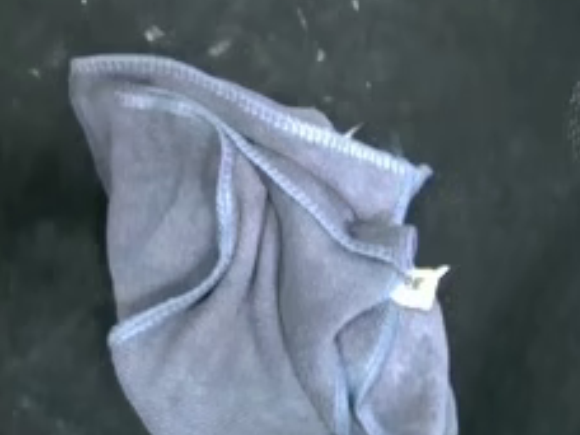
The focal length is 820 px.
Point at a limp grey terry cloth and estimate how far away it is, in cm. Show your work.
Location: (281, 370)
Edges: (118, 309), (406, 276)
Span in the image = sqrt((406 - 118)**2 + (309 - 276)**2) = 290 px
Real span ~ 10.6 cm
Distance = focal length * real span / span in the image = 820 * 10.6 / 290 = 30.0 cm
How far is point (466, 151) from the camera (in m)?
0.379
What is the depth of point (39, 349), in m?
0.306
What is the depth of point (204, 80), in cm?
32.6
